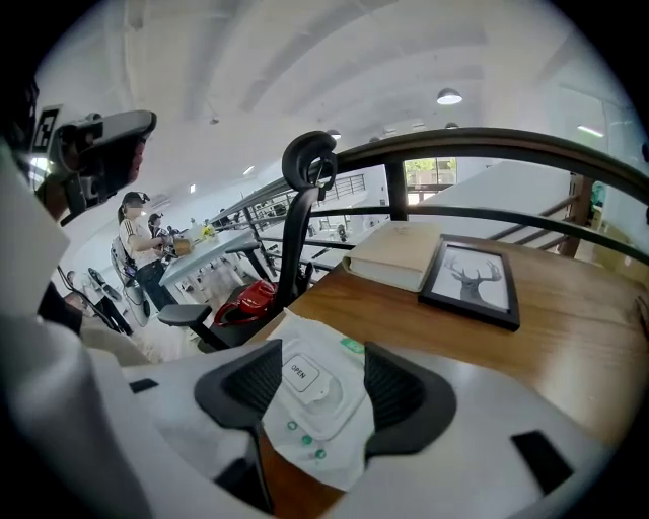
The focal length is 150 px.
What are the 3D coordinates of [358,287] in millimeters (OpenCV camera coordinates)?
(61, 43, 273)

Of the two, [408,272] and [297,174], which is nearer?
[408,272]

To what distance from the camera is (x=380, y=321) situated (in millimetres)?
199

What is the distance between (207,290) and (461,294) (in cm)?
283.6

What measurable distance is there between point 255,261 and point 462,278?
96.3 centimetres

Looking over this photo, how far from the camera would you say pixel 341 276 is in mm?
317

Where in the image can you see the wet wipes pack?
(316, 442)

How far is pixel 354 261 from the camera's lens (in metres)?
0.292

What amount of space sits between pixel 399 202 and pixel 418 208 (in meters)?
0.066

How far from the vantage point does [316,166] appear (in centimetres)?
50.2

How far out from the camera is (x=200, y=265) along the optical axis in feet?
2.984

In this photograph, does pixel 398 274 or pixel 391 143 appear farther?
pixel 391 143

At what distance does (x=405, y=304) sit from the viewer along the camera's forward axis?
21.2 cm

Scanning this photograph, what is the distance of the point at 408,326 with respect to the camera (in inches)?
7.07

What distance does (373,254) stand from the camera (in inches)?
10.77

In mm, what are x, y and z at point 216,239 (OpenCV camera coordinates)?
(-1025, -231, 1268)

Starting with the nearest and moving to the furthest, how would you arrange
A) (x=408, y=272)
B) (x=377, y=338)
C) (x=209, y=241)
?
(x=377, y=338)
(x=408, y=272)
(x=209, y=241)

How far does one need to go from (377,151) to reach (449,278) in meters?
0.431
